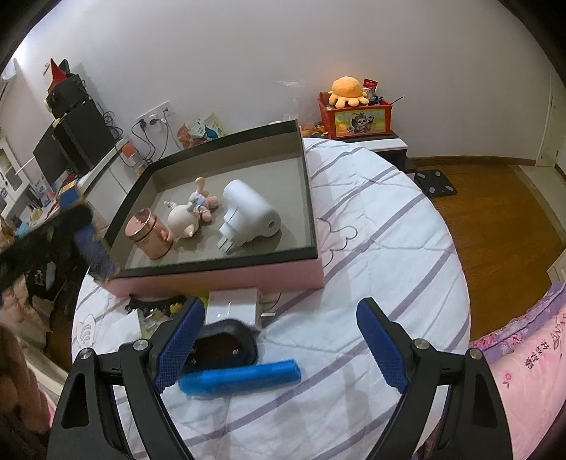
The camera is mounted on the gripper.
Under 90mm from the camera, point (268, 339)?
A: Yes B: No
B: No
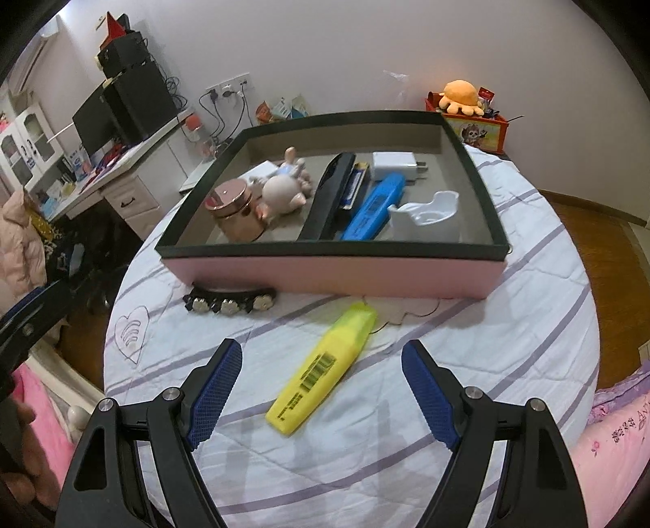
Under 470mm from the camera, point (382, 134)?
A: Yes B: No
A: Yes
